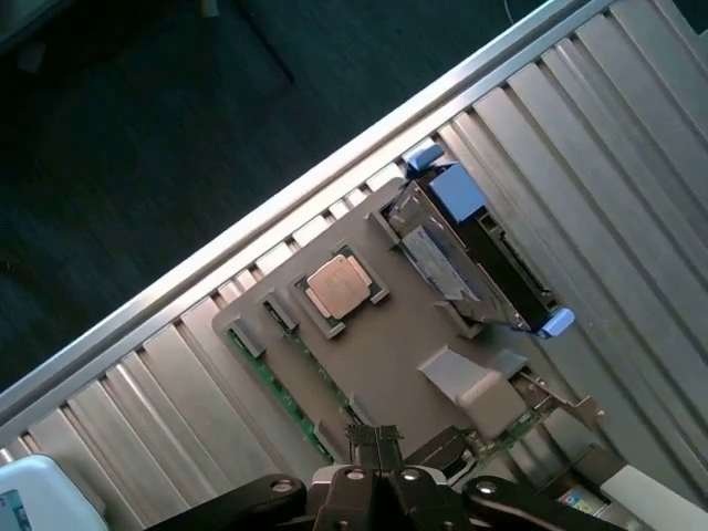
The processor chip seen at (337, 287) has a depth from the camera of 359 millimetres.
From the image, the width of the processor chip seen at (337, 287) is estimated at 51 millimetres.
